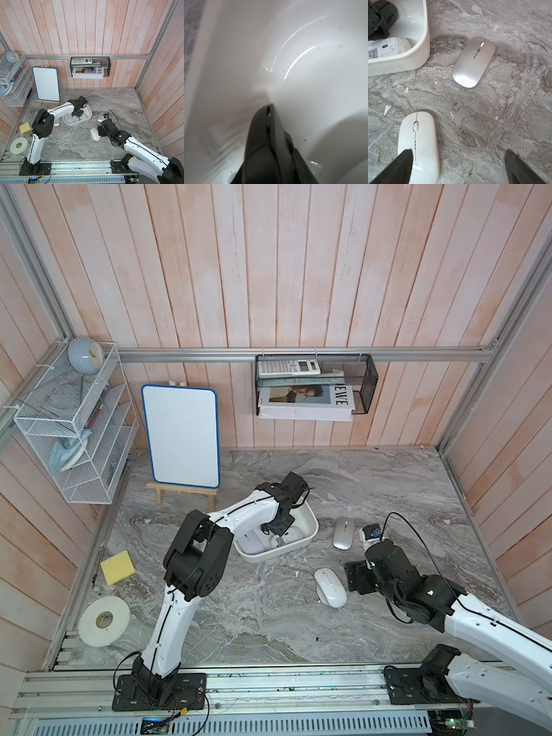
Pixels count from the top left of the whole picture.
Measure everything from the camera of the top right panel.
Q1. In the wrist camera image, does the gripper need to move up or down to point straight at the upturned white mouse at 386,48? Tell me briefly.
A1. Move up in the image.

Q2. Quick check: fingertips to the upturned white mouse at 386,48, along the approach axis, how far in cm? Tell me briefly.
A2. It's 16.8 centimeters.

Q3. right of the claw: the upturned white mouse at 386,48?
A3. No.

